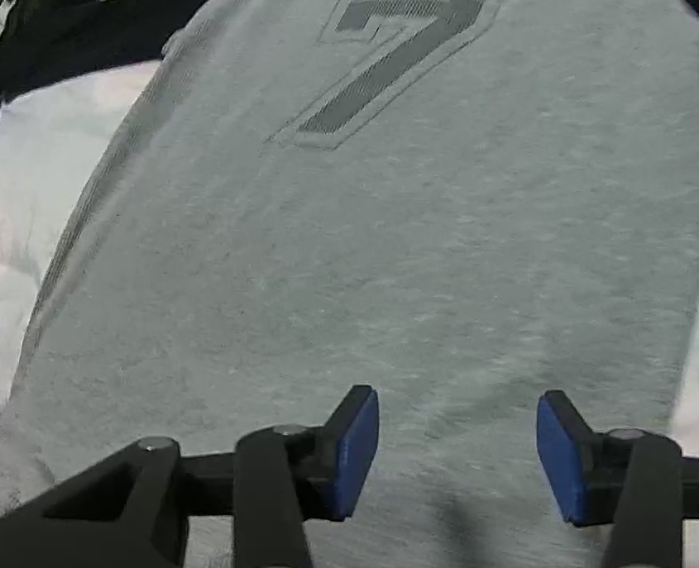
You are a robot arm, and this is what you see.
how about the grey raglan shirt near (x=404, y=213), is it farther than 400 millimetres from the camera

no

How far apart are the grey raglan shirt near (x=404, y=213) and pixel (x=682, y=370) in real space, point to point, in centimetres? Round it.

Looks like 14 centimetres.

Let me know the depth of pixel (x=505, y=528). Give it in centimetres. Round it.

Approximately 22 centimetres.

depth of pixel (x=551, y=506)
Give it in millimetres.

Close to 213 millimetres.

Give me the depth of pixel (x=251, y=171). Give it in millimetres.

Maybe 324 millimetres.

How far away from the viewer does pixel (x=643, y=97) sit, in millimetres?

Maybe 255 millimetres.

